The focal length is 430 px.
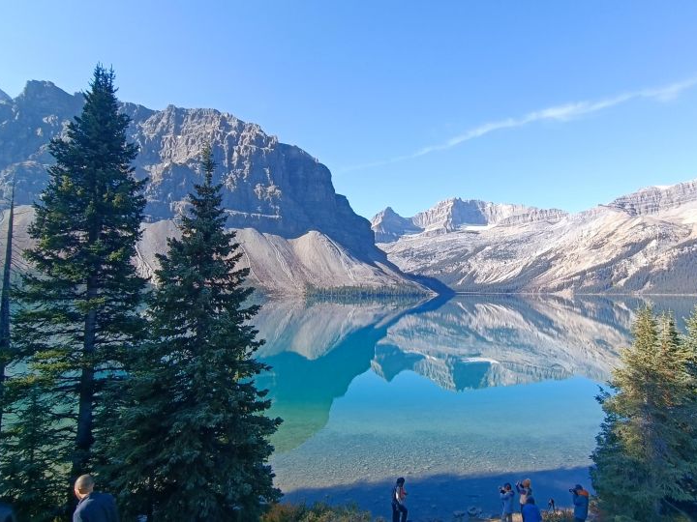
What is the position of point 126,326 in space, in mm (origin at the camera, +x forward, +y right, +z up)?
(16322, -8023, -2393)

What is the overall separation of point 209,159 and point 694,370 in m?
21.5

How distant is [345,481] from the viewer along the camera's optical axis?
26111 millimetres

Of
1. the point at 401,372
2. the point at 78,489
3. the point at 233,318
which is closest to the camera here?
the point at 78,489

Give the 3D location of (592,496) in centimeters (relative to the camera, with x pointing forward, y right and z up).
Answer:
(1927, 1157, -1115)

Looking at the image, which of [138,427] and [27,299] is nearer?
[138,427]

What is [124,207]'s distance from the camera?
1681 centimetres

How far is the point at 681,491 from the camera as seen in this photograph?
13996mm

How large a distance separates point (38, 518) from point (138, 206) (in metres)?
10.9

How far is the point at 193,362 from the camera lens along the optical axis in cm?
1284

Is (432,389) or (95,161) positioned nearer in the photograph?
(95,161)

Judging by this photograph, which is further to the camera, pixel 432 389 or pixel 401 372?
pixel 401 372

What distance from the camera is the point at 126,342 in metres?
17.1

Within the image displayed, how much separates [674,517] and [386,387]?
4244 cm

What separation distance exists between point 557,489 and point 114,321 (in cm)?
2443

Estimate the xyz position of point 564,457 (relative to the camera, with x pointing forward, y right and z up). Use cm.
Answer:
(2849, 1507, -1370)

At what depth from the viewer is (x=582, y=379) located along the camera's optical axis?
55.7 m

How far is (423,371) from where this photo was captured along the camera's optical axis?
6529 cm

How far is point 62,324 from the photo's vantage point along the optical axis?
16.3m

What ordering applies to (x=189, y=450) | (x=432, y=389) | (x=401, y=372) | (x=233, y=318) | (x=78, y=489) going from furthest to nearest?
(x=401, y=372) → (x=432, y=389) → (x=233, y=318) → (x=189, y=450) → (x=78, y=489)

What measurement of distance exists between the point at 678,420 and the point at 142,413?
18.1 m

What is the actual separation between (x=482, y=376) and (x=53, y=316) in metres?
56.2

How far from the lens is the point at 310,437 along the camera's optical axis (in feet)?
115
